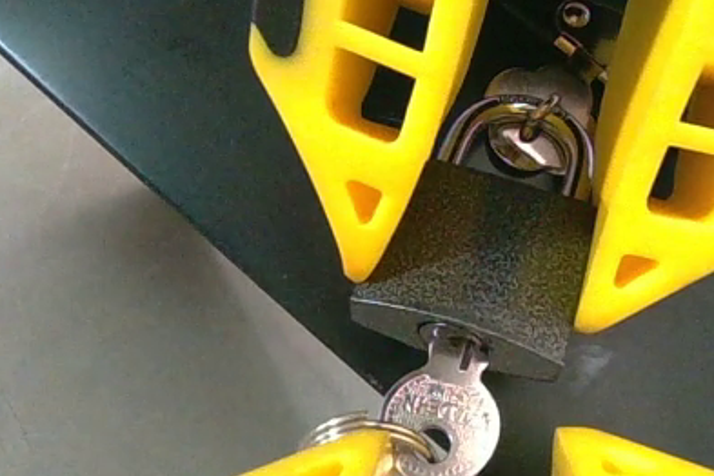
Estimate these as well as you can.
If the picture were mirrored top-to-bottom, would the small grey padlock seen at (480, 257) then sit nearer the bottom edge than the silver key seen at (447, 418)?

yes

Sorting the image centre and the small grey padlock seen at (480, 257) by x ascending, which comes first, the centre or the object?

the centre

